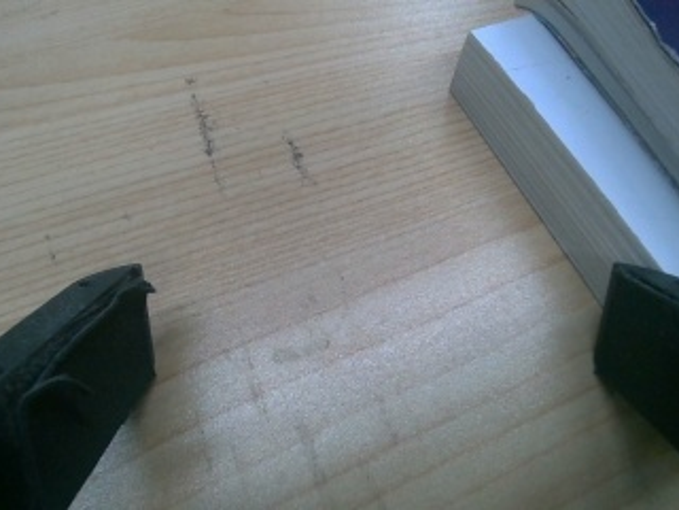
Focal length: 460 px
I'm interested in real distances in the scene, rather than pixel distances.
The estimated distance from point x=253, y=196 to point x=633, y=49 is 8.8 centimeters.
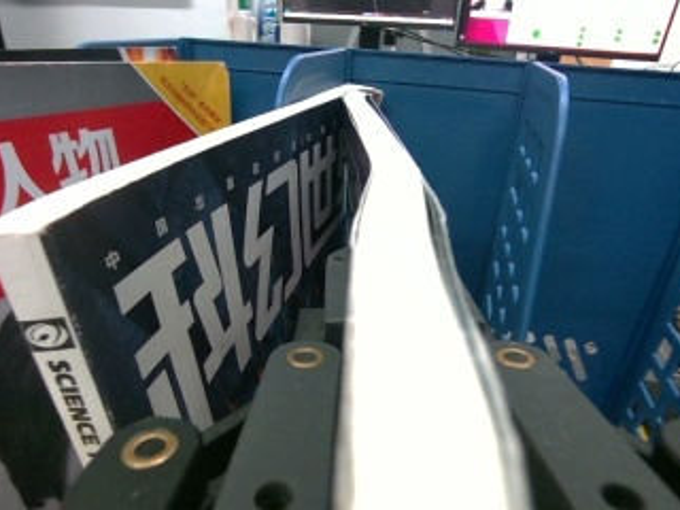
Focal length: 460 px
The estimated distance from point x=281, y=457 to point x=302, y=285 is 10.3 centimeters.
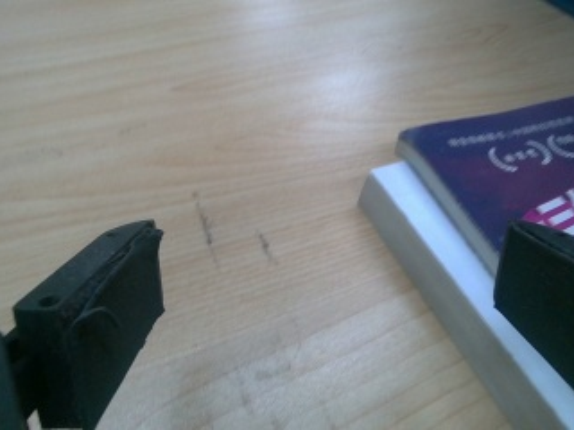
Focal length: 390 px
The estimated distance from point x=406, y=316 to point x=43, y=212 is 15.7 centimeters.
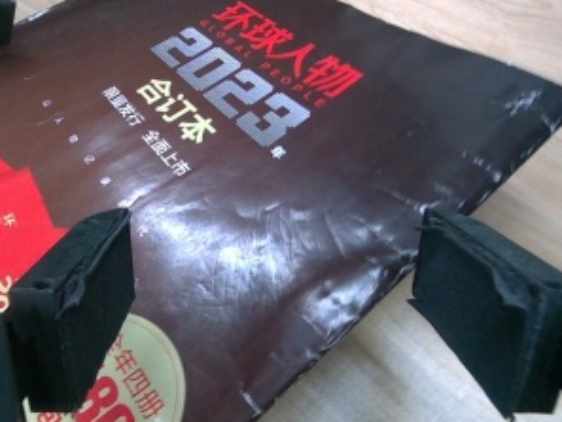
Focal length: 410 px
The estimated distance from point x=271, y=203 to point x=292, y=246 is 1.7 centimeters.
